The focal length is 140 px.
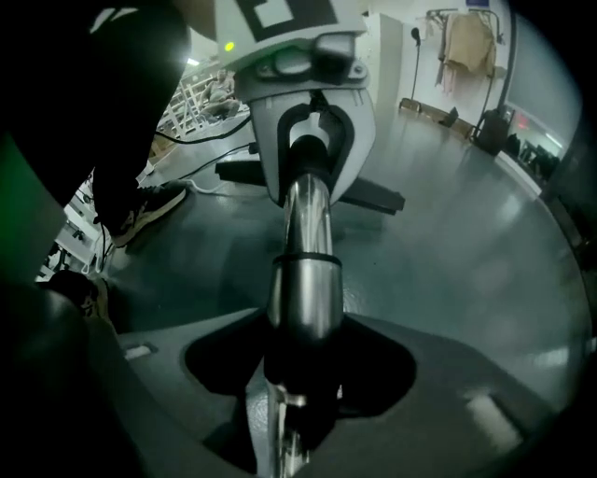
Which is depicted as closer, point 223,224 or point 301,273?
point 301,273

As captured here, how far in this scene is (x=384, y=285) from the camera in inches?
6.30

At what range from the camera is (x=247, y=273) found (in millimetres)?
192

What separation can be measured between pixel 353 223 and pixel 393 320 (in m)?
0.150

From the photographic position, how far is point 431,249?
175mm

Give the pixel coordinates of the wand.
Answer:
(303,233)

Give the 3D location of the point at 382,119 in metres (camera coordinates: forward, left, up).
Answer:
(0.675, -0.539, 0.787)

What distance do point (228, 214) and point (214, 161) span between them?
0.368m

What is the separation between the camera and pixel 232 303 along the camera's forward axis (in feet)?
0.553

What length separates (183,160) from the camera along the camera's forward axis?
1.901 ft

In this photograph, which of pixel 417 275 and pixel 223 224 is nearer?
pixel 417 275

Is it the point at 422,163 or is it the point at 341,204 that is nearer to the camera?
the point at 341,204

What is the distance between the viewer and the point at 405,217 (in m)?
0.215

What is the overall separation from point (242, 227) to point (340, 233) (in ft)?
0.552

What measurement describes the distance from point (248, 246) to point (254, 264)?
3.6 cm

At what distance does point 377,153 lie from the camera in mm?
356

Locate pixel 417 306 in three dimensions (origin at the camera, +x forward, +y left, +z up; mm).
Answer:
(137, -147, -85)

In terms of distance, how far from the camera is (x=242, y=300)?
0.560 feet
